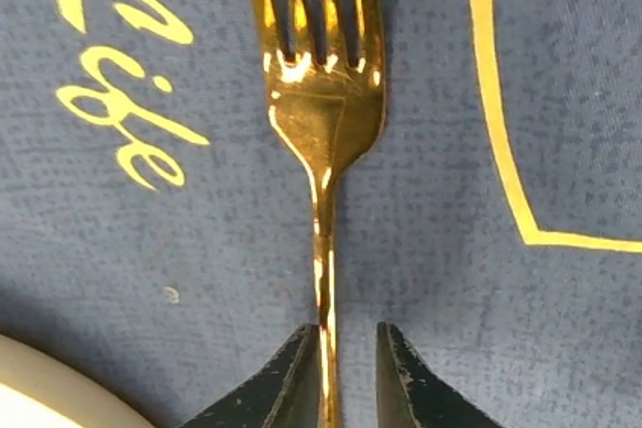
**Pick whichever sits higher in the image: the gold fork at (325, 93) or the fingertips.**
The gold fork at (325, 93) is higher in the image.

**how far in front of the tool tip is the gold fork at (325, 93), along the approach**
Something like 1.3 centimeters.

